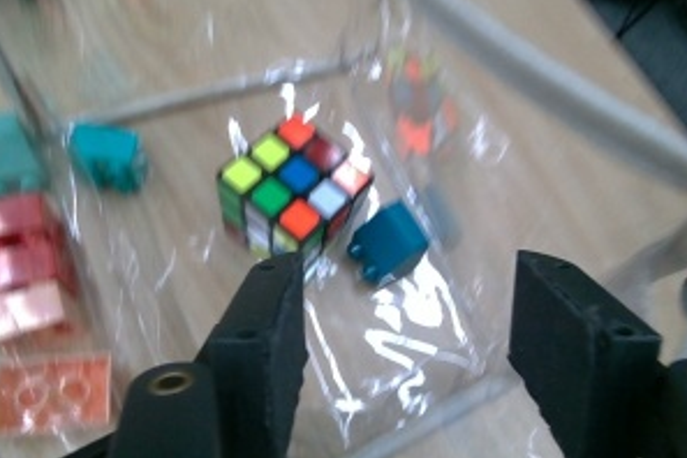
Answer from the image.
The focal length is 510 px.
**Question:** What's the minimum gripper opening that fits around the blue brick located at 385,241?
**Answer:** 3.9 cm

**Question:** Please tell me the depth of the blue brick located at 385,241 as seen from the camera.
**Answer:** 28.0 cm

